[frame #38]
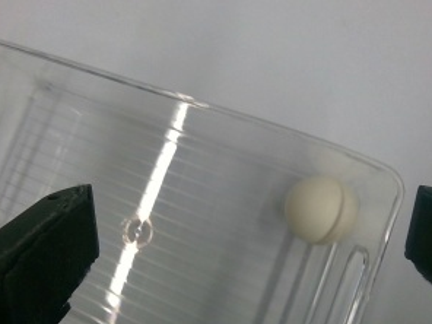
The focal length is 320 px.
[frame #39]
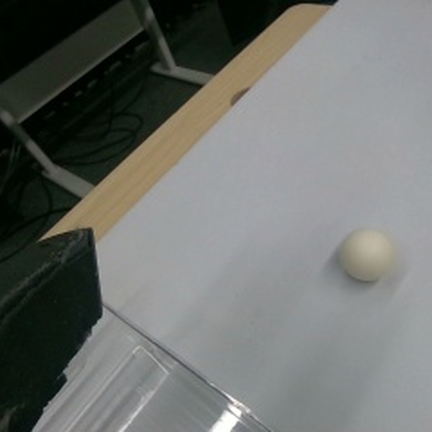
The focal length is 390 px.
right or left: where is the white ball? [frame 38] Right
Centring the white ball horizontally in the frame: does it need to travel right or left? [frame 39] Left
